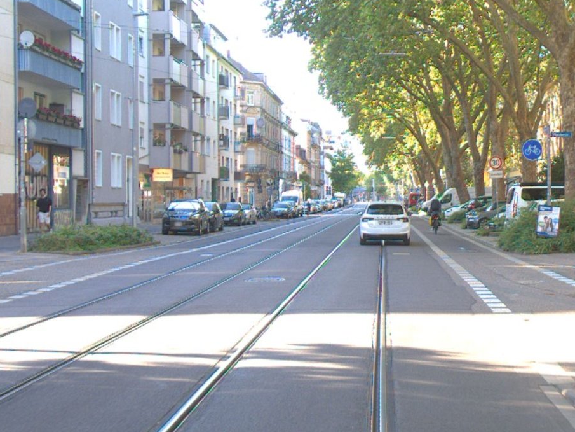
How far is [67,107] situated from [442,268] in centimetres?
3227

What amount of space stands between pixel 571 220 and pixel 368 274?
37.5ft

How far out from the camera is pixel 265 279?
65.2 feet

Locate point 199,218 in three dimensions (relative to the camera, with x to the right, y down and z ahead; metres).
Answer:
(-4.17, 0.12, 49.80)

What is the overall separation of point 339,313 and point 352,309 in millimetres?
416

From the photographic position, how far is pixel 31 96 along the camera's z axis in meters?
48.1

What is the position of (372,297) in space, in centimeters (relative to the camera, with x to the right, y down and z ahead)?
(133, 122, 1605)

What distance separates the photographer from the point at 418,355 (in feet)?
32.9

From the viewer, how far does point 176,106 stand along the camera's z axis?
7273 centimetres

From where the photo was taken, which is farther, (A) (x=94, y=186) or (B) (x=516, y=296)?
(A) (x=94, y=186)

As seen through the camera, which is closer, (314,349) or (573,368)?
(573,368)

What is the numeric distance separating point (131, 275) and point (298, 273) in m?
3.53

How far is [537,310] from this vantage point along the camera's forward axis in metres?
14.0

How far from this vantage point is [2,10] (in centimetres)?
4211

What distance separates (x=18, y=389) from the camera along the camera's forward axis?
8.92m

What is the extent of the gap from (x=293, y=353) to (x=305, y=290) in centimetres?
725

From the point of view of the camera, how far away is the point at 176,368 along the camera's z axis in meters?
9.63

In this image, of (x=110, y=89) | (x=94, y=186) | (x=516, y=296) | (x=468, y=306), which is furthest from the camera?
(x=110, y=89)

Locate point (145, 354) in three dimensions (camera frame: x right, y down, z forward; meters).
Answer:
(-1.40, 1.31, 10.43)

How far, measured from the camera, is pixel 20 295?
17879 millimetres

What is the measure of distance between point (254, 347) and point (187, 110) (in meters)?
62.7

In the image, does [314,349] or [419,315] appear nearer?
[314,349]

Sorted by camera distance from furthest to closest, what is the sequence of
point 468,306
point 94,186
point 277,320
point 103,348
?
point 94,186 → point 468,306 → point 277,320 → point 103,348
